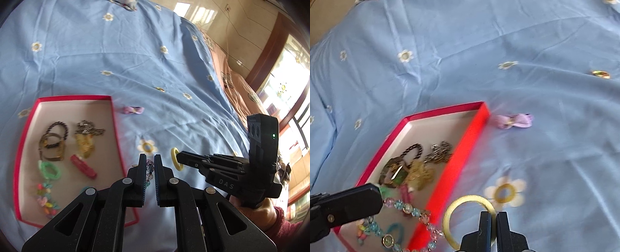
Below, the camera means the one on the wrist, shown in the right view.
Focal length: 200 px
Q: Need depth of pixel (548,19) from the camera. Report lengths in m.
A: 0.400 m
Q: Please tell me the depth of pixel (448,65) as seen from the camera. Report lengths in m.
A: 0.533 m
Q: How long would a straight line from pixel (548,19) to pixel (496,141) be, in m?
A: 0.357 m
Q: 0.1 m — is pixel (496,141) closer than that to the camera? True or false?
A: false
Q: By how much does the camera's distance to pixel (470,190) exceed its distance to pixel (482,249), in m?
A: 0.144 m
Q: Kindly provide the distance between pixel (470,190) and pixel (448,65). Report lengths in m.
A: 0.402 m
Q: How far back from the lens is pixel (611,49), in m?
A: 0.300 m
